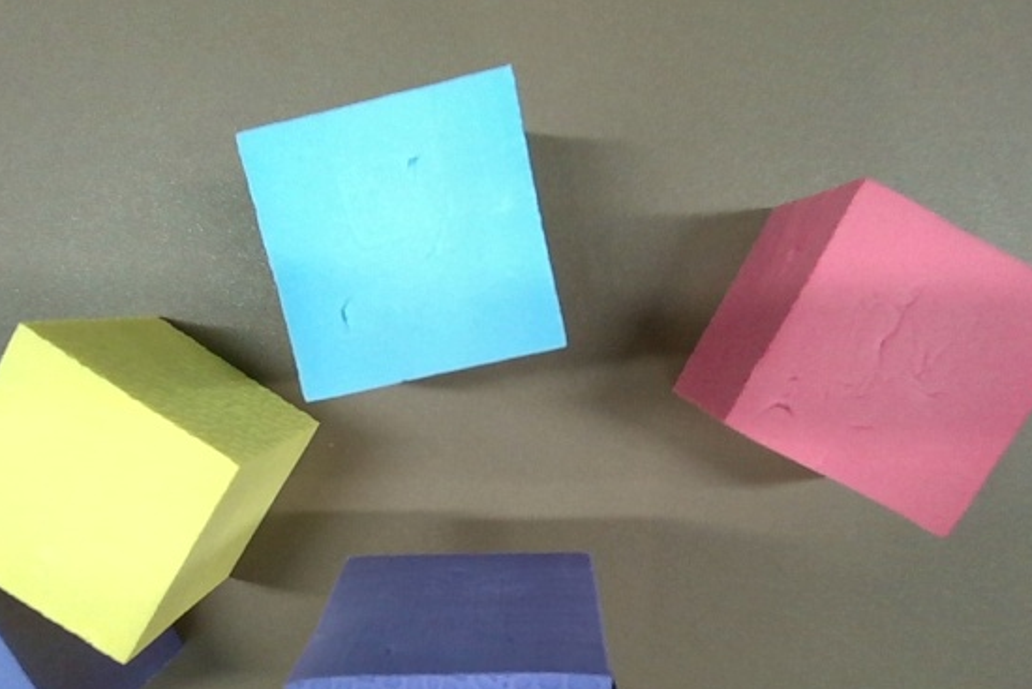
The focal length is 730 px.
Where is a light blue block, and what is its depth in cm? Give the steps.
Position in the image: (396, 199)
Opposite edges: (373, 99), (440, 372)
Span in the image = √((440 - 373)² + (372 - 99)²) = 281 px
Physical span ≈ 5.9 cm
Distance from the camera = focal length × physical span / span in the image = 730 × 5.9 / 281 = 15.3 cm
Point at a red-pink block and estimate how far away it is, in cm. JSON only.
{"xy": [877, 346], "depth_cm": 15.8}
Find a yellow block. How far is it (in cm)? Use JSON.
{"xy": [117, 472], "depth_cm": 16.9}
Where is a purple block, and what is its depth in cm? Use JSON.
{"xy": [451, 680], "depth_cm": 12.8}
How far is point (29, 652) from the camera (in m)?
0.186
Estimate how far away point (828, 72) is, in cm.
20.0
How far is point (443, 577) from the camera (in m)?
0.173
